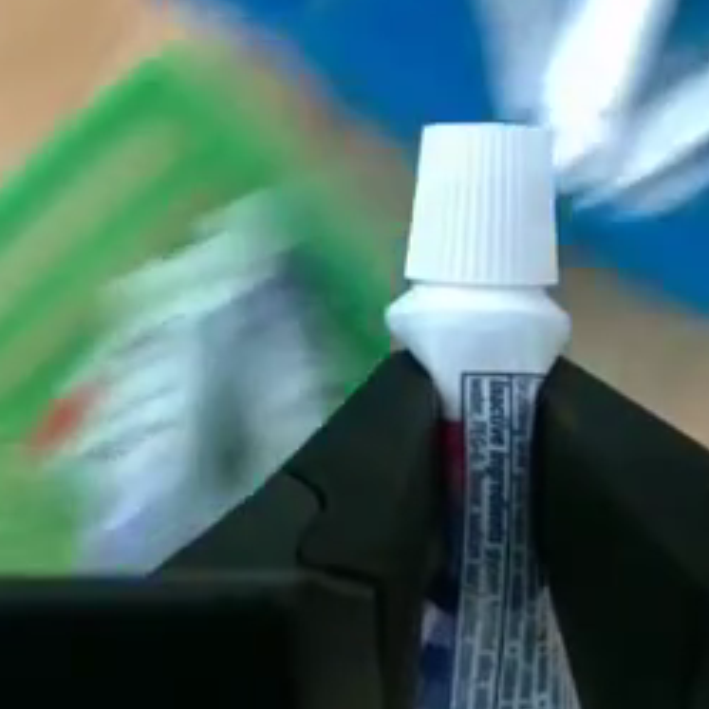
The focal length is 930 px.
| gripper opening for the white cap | 0.016 metres |
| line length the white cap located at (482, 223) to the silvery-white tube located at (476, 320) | 0.012 metres |
